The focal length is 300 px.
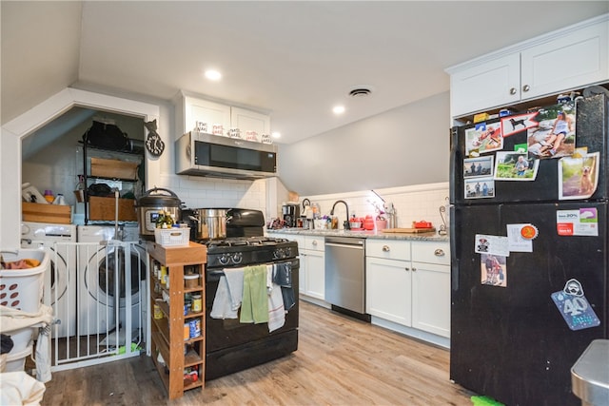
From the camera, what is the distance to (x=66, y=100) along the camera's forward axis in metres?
2.45

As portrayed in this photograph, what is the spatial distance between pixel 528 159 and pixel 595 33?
2.66 ft

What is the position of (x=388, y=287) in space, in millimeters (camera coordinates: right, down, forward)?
(781, 786, 2816)

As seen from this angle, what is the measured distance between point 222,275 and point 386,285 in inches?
62.5

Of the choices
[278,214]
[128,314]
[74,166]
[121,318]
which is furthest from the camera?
[278,214]

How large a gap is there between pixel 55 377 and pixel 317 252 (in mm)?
2423

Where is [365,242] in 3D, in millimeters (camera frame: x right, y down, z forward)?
(610, 397, 3016)

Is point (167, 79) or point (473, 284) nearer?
point (473, 284)

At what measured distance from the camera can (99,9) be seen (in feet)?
5.29

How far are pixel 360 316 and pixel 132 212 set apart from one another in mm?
2507

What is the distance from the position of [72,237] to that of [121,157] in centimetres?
116

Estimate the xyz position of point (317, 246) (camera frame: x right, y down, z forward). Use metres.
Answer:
(0.15, 0.51, 3.52)

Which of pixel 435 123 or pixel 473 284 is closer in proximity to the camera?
pixel 473 284

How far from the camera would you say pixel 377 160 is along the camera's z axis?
354 cm

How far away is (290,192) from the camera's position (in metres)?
4.93

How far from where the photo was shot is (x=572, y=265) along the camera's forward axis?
150 centimetres

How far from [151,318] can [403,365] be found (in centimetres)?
193

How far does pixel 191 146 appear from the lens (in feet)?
8.69

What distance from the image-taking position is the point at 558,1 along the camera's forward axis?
1.56 metres

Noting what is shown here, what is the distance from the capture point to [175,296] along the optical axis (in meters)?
1.78

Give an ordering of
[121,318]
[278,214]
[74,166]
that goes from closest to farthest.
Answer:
[121,318] → [74,166] → [278,214]

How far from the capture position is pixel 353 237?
3.12 metres
